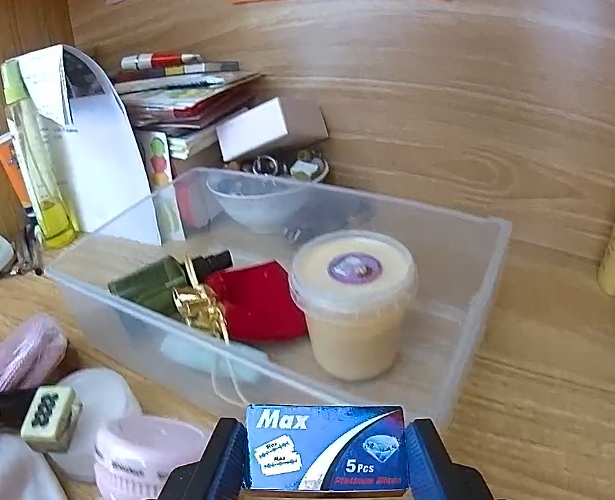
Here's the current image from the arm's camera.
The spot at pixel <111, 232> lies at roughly 29 cm from the camera.
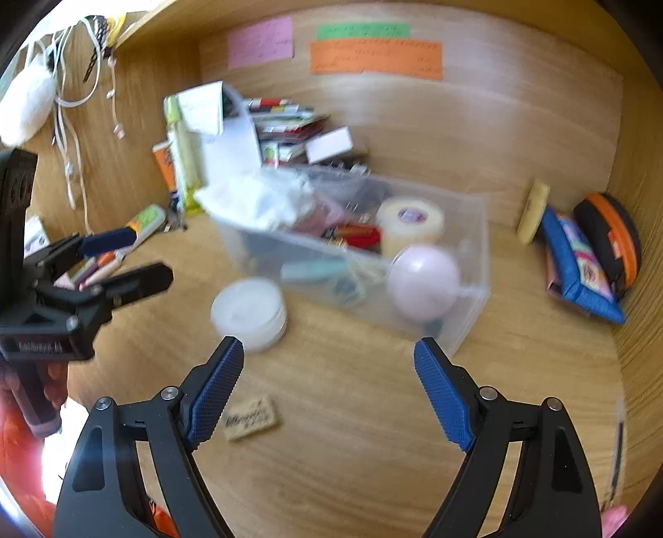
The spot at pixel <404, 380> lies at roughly 18 cm from the camera.
